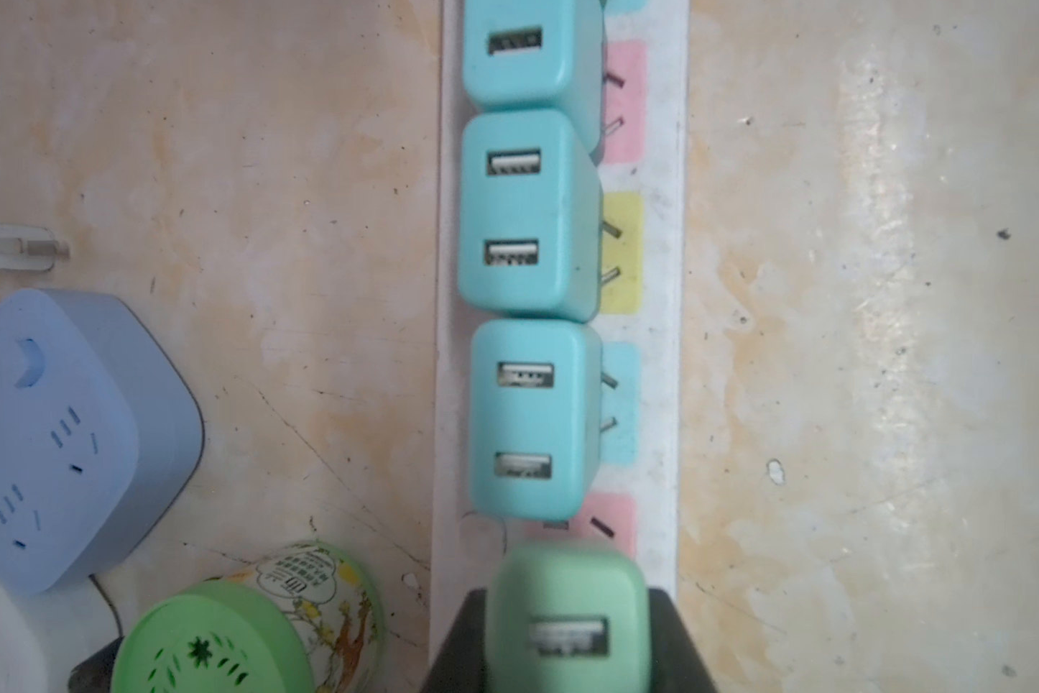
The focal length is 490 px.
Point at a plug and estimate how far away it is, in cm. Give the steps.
Position in the image: (566, 663)
Edges: (486, 660), (651, 660)
Size in the image = 651 - 486 = 165 px
True size ≈ 2.5 cm
Distance = focal length · true size / size in the image = 490 · 2.5 / 165 = 7.4 cm
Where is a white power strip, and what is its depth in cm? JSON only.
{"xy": [659, 364], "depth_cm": 14.1}
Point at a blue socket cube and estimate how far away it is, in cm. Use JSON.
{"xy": [56, 440], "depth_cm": 18.9}
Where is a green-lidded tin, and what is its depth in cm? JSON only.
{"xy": [219, 670], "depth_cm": 15.0}
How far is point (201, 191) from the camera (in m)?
0.212
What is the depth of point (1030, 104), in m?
0.147
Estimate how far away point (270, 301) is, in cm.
20.4
